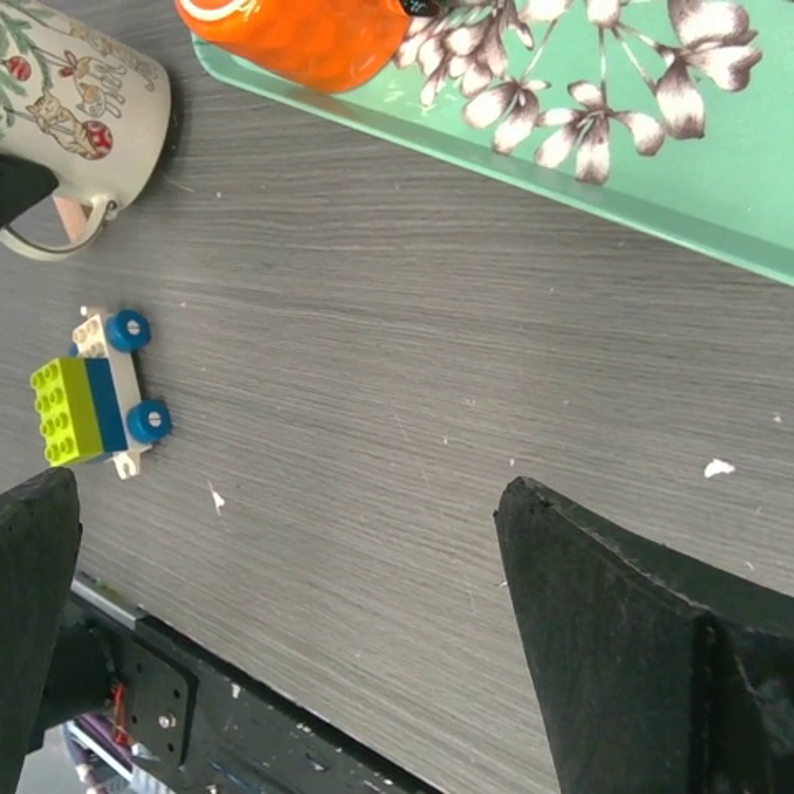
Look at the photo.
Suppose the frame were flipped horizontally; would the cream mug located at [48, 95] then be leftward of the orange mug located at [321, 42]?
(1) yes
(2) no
(2) no
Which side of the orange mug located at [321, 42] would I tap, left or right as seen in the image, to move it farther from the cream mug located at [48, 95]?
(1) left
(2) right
(1) left
